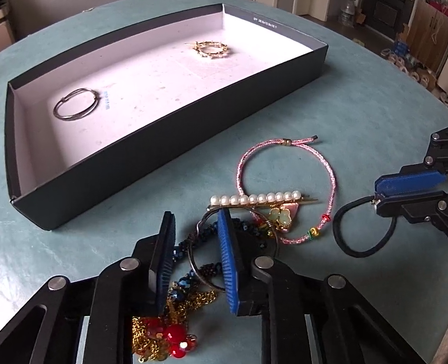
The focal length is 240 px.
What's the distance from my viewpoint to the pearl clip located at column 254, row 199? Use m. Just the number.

0.14

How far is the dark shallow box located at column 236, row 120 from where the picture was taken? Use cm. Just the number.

18

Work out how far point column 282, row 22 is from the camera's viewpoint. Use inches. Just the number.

14

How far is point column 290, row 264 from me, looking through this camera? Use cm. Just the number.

13

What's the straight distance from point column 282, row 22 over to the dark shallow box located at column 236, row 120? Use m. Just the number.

0.29

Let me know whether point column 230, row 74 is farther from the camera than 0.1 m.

Yes.

